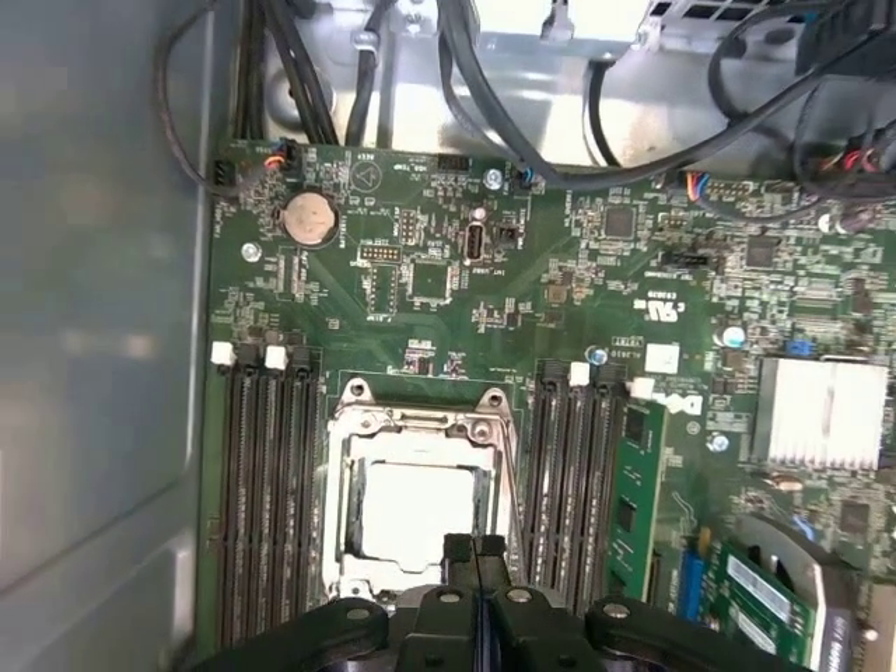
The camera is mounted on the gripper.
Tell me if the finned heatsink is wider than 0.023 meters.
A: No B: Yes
B
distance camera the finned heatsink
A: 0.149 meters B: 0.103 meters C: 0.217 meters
C
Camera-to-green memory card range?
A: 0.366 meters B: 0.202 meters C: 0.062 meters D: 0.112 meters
B
